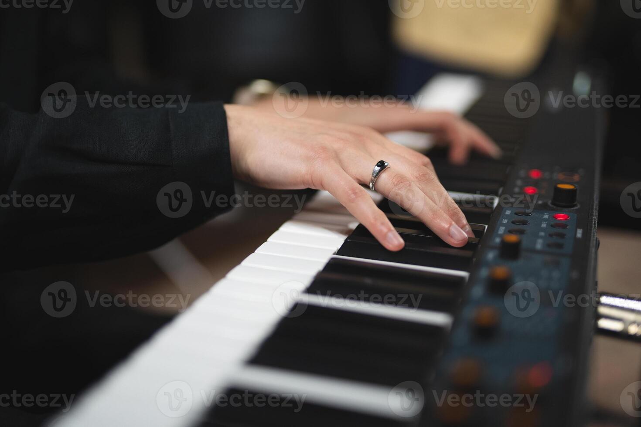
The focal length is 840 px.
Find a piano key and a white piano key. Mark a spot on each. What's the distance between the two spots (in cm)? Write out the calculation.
Piano key: pixel (354, 341), depth ≈ 42.6 cm
White piano key: pixel (318, 389), depth ≈ 40.0 cm
Gap across the image ≈ 2.6 cm
Depth gap = 42.6 − 40.0 = 2.6 cm
Distance = √(gap across the image² + depth gap²) = √(2.6² + 2.6²) = 3.7 cm
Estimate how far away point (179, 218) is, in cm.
56.9
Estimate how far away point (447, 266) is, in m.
0.486
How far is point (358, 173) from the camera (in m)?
0.560
